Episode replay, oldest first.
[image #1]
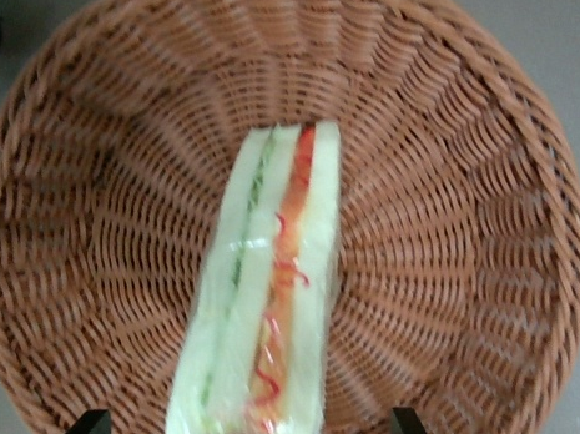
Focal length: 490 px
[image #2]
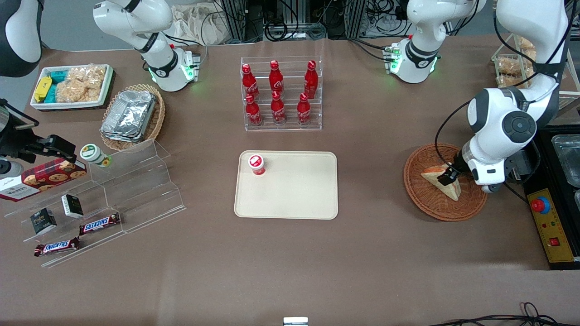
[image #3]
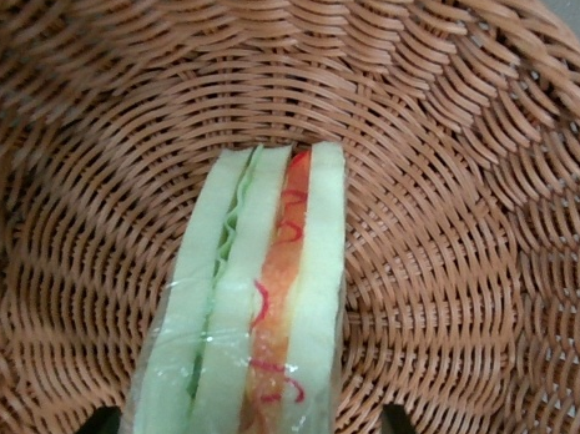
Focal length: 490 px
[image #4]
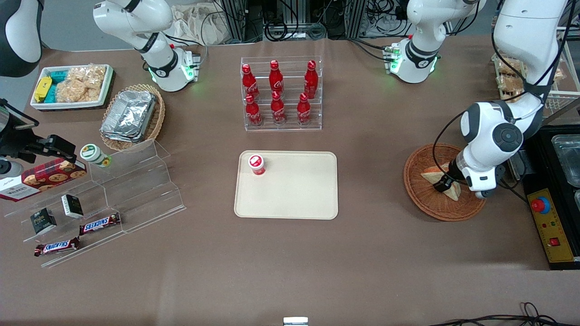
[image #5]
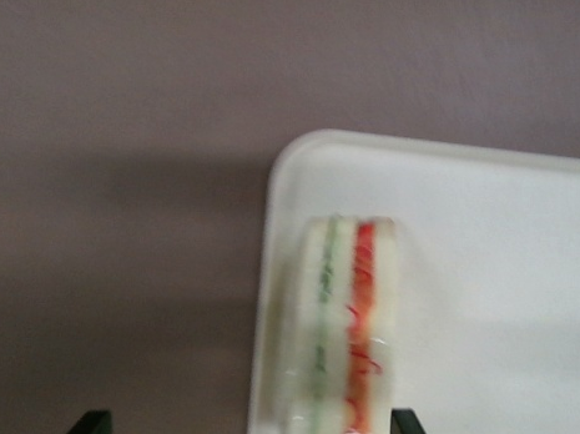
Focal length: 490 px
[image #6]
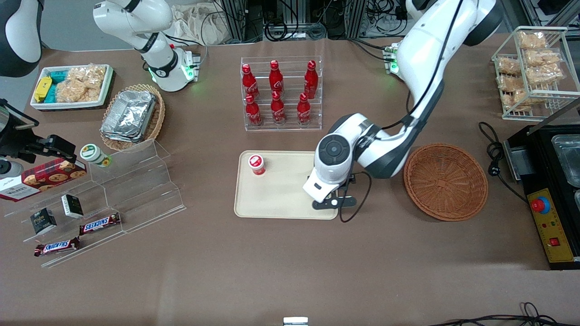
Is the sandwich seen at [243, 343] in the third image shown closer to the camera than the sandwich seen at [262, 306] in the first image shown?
yes
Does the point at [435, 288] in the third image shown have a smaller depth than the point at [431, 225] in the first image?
yes
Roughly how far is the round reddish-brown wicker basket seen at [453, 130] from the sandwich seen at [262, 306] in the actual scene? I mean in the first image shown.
13.3 centimetres
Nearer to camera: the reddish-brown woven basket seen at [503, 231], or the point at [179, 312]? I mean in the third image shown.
the point at [179, 312]
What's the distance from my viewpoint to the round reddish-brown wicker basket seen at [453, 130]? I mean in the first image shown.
23.8 centimetres
